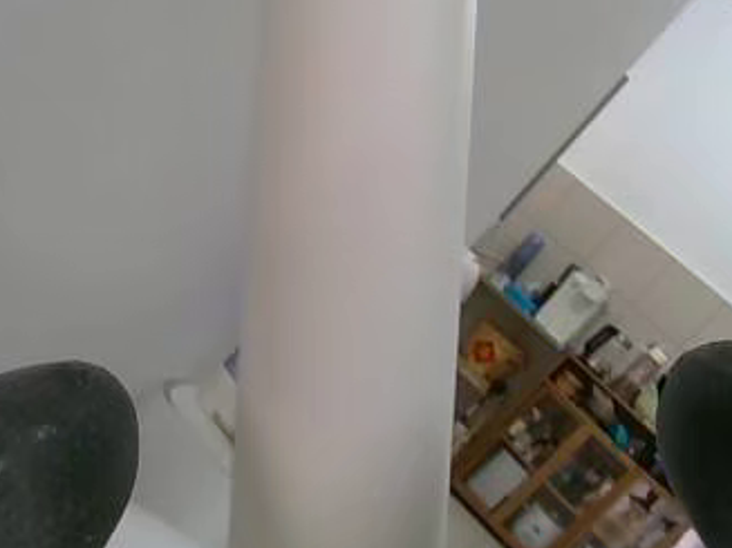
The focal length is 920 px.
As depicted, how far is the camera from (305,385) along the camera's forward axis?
0.331ft

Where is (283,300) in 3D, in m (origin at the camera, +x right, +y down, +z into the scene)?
(-0.010, 0.003, 0.104)

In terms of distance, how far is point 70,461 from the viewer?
8.3 cm

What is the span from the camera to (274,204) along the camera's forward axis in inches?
4.17

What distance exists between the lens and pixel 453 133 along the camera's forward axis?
0.110m

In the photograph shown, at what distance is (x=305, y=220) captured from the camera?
0.341 feet

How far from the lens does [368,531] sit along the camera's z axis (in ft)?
0.322

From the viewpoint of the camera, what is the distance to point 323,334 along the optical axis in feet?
0.336

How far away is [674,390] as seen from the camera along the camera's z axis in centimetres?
10.2

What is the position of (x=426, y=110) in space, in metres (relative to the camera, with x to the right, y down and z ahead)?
(0.007, -0.019, 0.107)

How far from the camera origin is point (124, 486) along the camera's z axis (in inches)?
3.88

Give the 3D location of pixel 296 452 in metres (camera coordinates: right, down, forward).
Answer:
(-0.008, 0.019, 0.099)
